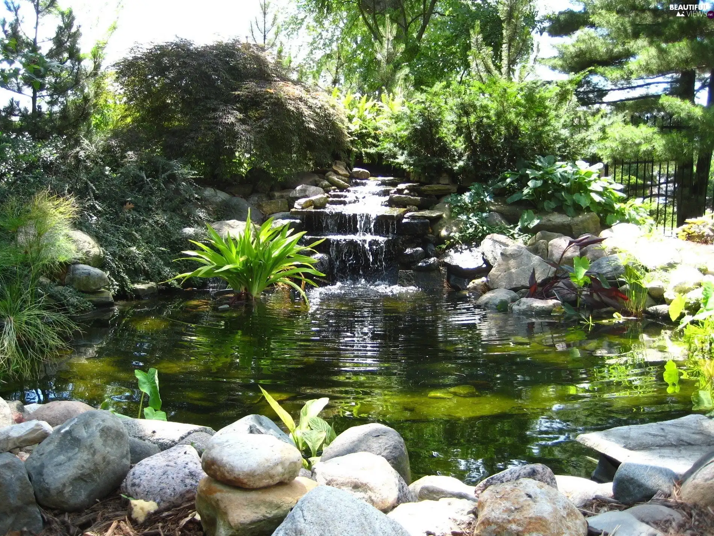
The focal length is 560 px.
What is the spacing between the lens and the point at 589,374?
389 cm

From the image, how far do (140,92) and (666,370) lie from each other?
9732 millimetres

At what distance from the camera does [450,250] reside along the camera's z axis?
873 centimetres

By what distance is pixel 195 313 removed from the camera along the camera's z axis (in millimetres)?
6096

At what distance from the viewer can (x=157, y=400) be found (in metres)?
2.93

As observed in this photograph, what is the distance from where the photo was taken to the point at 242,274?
21.3 ft

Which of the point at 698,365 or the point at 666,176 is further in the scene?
the point at 666,176

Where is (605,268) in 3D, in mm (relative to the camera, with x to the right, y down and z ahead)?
(2908, 9, 6512)

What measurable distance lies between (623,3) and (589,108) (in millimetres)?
3509

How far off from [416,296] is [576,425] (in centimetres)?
457

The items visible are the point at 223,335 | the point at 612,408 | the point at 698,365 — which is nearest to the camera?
the point at 612,408

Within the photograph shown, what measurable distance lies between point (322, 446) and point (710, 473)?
1.64 metres

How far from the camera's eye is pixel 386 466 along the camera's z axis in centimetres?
217

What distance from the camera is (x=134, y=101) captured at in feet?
34.2

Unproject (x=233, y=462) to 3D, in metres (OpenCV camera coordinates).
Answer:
(-0.39, 0.62, 1.78)

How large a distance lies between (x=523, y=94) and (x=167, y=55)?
632cm

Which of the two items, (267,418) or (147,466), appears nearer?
(147,466)

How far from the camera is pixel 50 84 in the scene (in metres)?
4.61

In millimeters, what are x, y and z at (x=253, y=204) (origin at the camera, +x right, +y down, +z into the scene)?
(-1933, -1183, 10456)

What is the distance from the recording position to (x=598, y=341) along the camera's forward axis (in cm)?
496

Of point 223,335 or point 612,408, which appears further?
point 223,335

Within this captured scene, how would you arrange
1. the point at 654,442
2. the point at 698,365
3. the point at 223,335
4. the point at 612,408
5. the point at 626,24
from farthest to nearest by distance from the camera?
1. the point at 626,24
2. the point at 223,335
3. the point at 698,365
4. the point at 612,408
5. the point at 654,442

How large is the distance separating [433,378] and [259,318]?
8.34 feet
